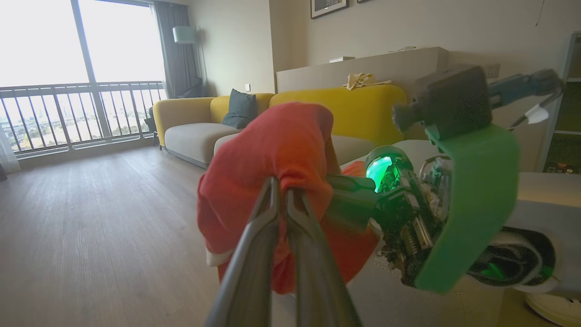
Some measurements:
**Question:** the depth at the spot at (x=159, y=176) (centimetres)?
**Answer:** roughly 183.7 cm

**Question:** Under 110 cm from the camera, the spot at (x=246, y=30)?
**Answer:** no

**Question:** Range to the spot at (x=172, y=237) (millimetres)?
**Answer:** roughly 1046 mm

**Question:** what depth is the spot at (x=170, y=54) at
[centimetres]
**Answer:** roughly 298.9 cm

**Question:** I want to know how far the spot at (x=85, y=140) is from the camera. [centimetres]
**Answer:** roughly 267.1 cm

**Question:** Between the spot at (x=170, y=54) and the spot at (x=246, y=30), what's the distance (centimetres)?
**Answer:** roughly 133.9 cm

